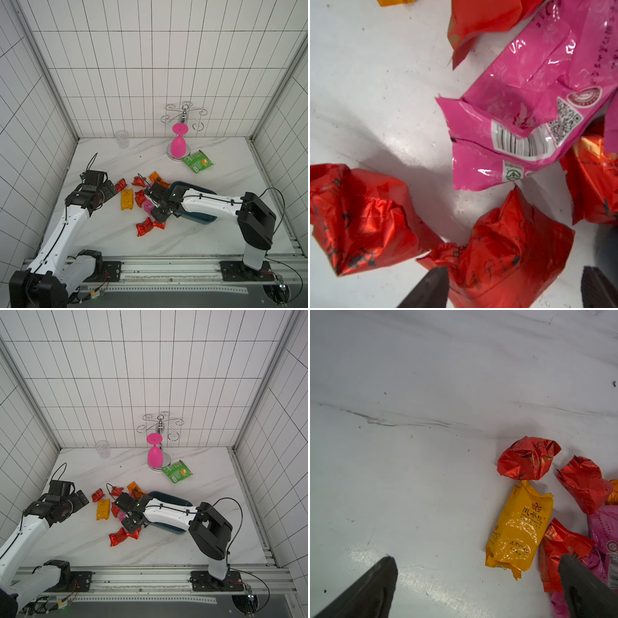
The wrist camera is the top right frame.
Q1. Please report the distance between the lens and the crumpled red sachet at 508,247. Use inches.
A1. I'd say 4.1 in.

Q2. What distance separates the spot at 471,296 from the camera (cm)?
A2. Its depth is about 10.7 cm.

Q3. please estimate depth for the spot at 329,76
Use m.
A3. Looks like 0.158 m.

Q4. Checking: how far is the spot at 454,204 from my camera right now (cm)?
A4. Estimated at 14.7 cm.

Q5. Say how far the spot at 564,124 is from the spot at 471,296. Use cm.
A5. Roughly 8.8 cm.

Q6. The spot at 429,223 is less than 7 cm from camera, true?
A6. No.

